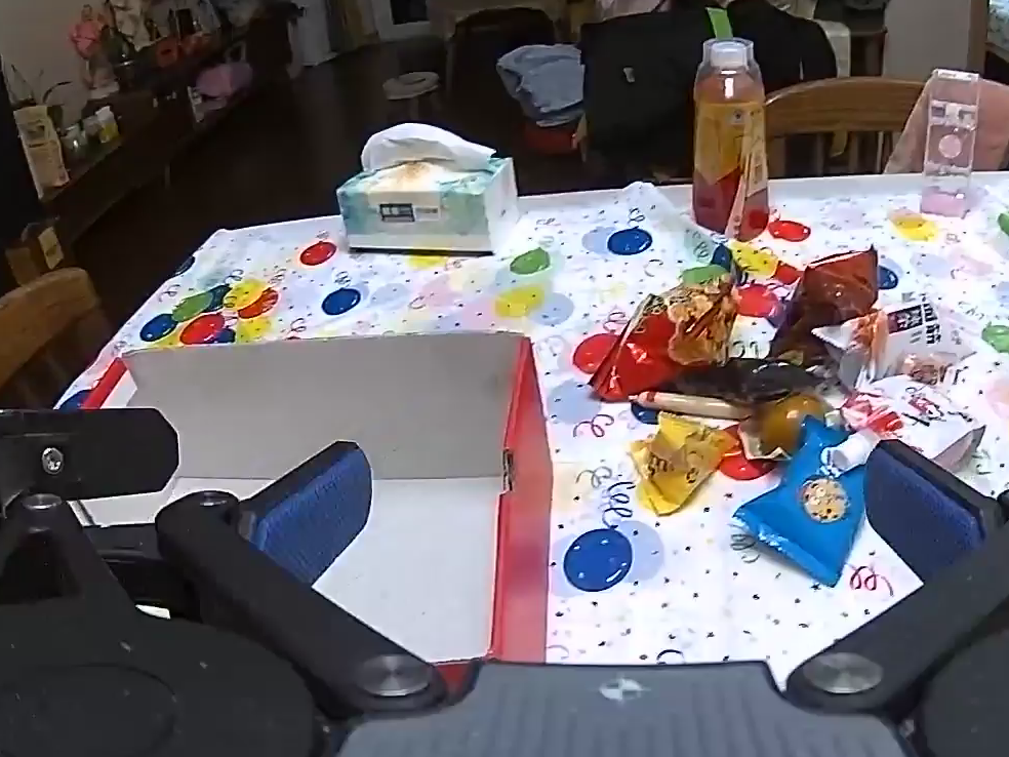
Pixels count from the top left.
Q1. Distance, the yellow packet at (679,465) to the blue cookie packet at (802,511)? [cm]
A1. Around 7.8 cm.

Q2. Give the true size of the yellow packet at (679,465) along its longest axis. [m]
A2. I'd guess 0.060 m.

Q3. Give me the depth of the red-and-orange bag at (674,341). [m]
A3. Maybe 0.501 m.

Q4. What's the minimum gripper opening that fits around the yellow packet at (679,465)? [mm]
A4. Roughly 42 mm.

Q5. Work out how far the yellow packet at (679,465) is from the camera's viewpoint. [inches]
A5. I'd say 17.1 in.

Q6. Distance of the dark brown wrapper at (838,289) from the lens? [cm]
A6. Close to 52.9 cm.

